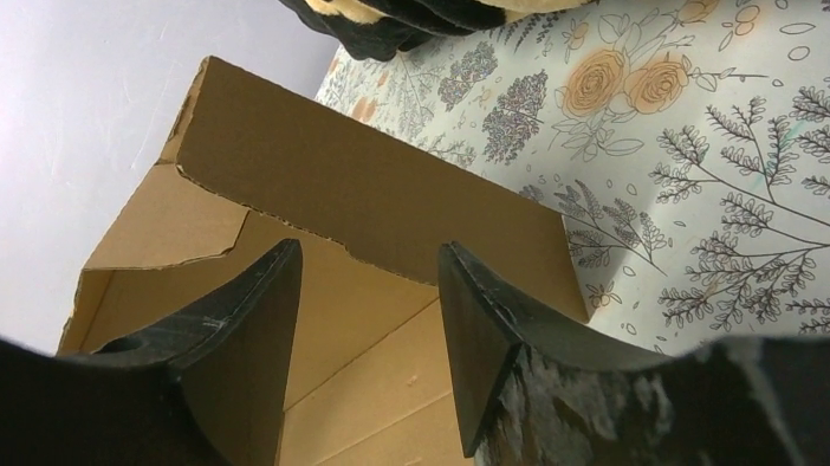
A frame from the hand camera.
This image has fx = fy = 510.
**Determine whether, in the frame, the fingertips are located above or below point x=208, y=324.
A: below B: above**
B: above

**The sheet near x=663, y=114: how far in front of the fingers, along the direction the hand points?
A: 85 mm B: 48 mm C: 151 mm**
A: 85 mm

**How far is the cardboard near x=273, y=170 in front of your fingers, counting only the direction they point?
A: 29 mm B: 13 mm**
A: 29 mm

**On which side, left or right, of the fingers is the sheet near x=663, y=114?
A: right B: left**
A: right

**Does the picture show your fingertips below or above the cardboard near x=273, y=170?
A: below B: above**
A: below

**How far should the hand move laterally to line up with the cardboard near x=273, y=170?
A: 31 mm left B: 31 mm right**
A: 31 mm left

